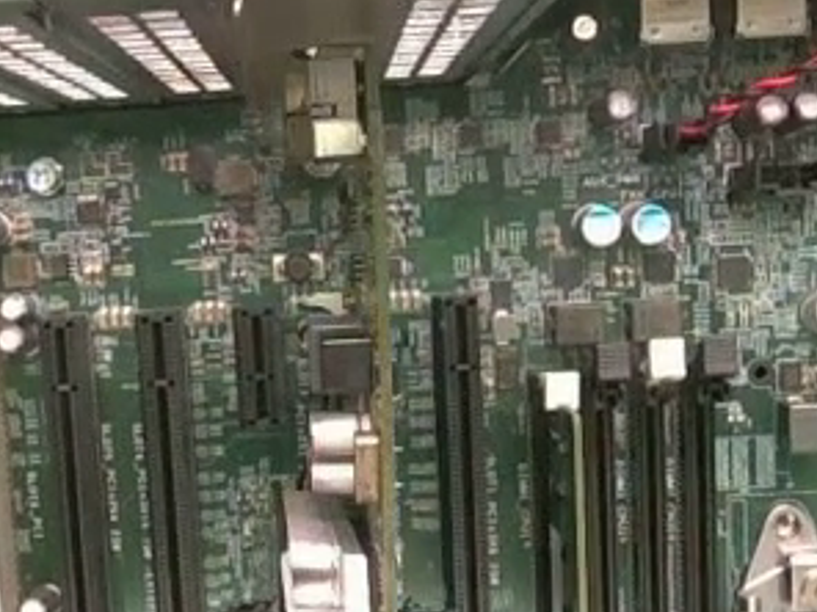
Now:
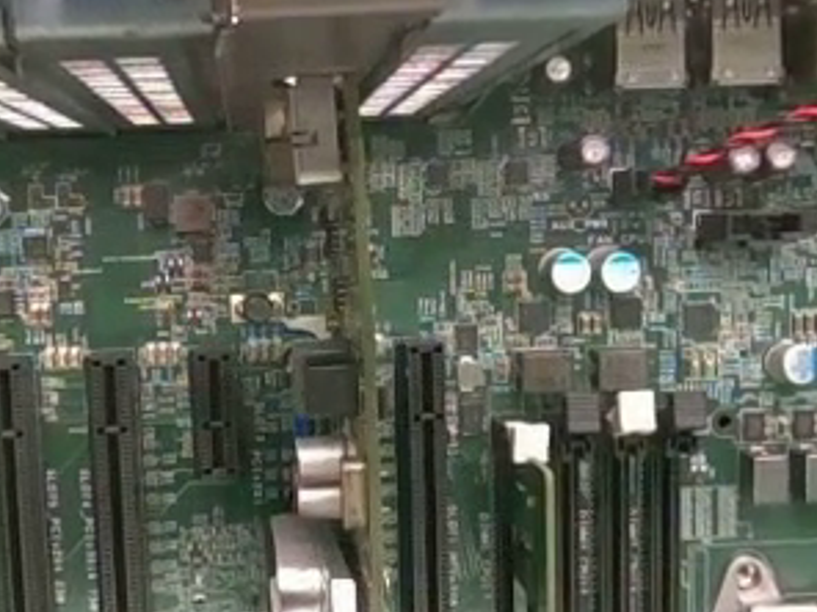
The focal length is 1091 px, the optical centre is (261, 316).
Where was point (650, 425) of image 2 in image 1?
[679, 373]
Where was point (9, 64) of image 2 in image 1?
[39, 19]
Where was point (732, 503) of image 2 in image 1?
[771, 452]
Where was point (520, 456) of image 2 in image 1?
[551, 404]
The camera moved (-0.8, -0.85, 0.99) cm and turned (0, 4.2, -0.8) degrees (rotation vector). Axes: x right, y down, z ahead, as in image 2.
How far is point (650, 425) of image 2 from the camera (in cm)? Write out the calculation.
In image 1: (679, 373)
Lens distortion: small
Without the rotation = (679, 373) rotated by (0, -4.2, 0.8) degrees = (589, 377)
Shift in x = 589 - 650 = -61 px
Pixels from centre = 589 - 261 = 328 px
Depth = (focal length * move right - pixels from centre * move ahead) / shift = (1091 * (-0.8) - 328 * 0.99) / (-61) = (-872.8 - 324.72) / (-61) = -1197.52 / (-61) = 19.6 cm
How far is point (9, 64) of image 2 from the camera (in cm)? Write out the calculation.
In image 1: (39, 19)
Lens distortion: small
Without the rotation = (39, 19) rotated by (0, -4.2, 0.8) degrees = (-41, 10)
Shift in y = 10 - 64 = -54 px
Pixels from centre = 10 - 316 = -306 px
Depth = (focal length * move down - pixels from centre * move ahead) / shift = (1091 * (-0.85) - (-306) * 0.99) / (-54) = (-927.35 - (-302.94)) / (-54) = -624.41 / (-54) = 11.6 cm
